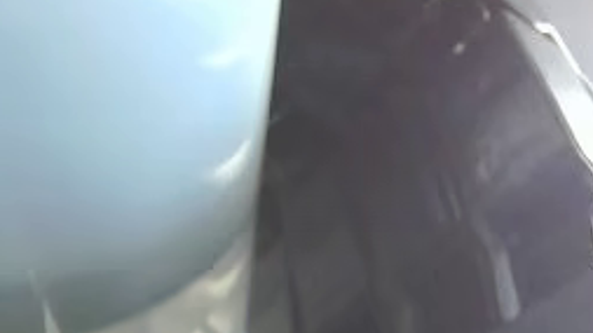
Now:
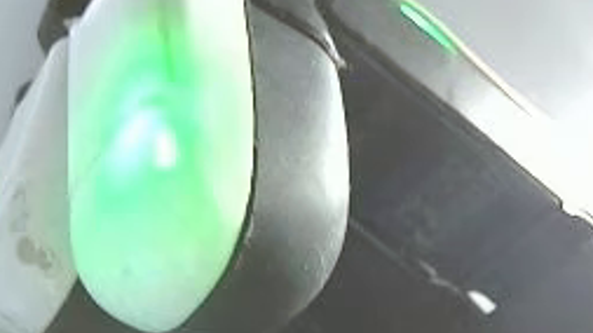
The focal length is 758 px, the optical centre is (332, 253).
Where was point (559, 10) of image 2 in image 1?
out of view
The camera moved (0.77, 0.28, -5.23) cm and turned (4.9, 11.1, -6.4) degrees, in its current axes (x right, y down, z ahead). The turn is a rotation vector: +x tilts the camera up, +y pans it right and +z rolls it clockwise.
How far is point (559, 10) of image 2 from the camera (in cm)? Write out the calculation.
Match in image 1: out of view, so can't triangulate
Depth ≈ 38.2 cm
